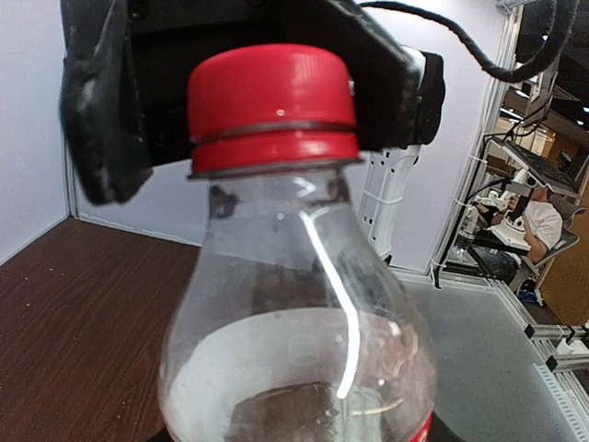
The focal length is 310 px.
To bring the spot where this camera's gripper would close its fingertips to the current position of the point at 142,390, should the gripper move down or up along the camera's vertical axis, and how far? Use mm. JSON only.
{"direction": "down", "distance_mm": 161}

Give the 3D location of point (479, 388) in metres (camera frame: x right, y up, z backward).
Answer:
(0.311, -0.277, -0.436)

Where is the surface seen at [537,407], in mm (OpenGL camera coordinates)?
(430, -325, -390)

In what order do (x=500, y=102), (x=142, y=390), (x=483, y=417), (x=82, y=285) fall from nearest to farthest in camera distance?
(x=142, y=390) → (x=483, y=417) → (x=82, y=285) → (x=500, y=102)

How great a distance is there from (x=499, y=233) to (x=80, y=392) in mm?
1421

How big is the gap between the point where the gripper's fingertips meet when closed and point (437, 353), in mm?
518

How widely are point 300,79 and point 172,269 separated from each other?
0.623 meters

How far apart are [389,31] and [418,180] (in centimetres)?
34.3

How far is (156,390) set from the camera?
0.346m

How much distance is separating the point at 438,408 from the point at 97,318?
56.8 cm

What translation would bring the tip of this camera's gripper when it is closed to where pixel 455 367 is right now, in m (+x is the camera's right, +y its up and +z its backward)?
(0.277, -0.197, -0.386)

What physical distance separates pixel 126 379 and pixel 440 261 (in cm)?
73.5

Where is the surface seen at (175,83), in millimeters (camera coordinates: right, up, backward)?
(-44, 51, -93)

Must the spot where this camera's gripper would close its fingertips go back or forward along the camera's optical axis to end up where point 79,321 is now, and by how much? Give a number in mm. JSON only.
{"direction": "forward", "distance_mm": 310}

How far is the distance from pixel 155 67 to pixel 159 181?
0.670 meters

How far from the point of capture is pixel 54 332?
365 millimetres

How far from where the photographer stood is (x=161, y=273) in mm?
579

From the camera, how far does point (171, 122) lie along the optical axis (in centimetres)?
9.9

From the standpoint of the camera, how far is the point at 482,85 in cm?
57.2

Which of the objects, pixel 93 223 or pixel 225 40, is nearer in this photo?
pixel 225 40

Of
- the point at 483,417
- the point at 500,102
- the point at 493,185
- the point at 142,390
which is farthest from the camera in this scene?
the point at 493,185

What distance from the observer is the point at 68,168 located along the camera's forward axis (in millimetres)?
659

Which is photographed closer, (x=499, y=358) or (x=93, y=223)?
(x=499, y=358)

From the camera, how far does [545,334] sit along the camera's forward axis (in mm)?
579

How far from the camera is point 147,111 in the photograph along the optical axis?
94 mm

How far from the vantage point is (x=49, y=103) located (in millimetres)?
537

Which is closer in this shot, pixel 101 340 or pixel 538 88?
pixel 101 340
